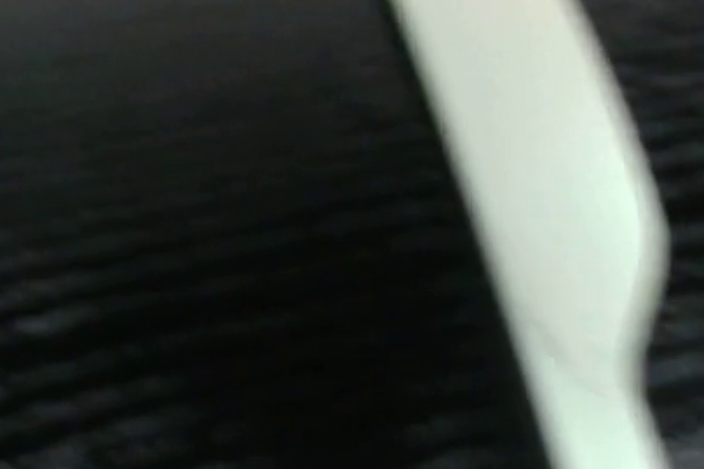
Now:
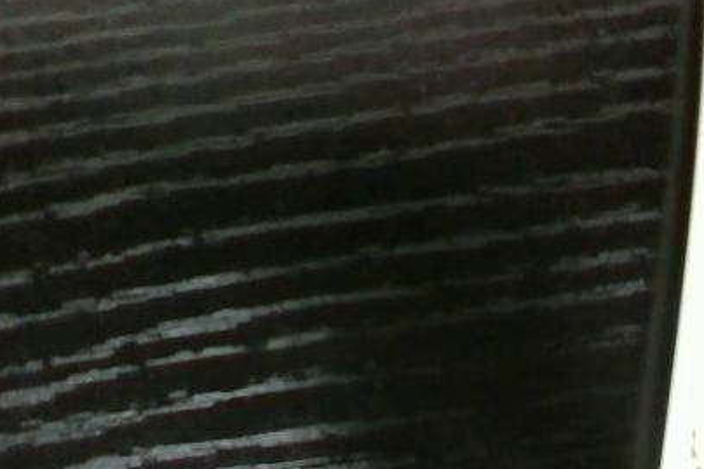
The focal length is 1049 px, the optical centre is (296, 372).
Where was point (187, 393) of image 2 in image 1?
out of view
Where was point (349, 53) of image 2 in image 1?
[266, 187]
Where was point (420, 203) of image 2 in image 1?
[332, 306]
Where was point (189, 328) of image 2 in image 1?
[141, 425]
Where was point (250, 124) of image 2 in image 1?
[186, 248]
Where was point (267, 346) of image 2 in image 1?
[210, 435]
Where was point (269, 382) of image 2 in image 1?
[213, 467]
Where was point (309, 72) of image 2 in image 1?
[234, 203]
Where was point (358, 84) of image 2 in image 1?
[274, 212]
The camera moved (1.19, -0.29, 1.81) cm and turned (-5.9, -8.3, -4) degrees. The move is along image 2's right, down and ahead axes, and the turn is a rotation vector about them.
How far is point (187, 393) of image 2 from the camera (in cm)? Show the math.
Same point in image 1: out of view, so can't triangulate
Estimated depth: about 11.8 cm
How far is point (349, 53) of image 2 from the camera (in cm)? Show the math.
Same point in image 1: (266, 187)
Lens distortion: small
Without the rotation = (266, 187) rotated by (5.9, 8.3, 4) degrees = (437, 75)
Parallax in x = 437 - 349 = 88 px
Pixels from centre = 437 - 296 = 141 px
Depth = (focal length * move right - pixels from centre * move ahead) / parallax = (1049 * 1.19 - 141 * 1.81) / 88 = (1248.31 - 255.21) / 88 = 993.1 / 88 = 11.3 cm
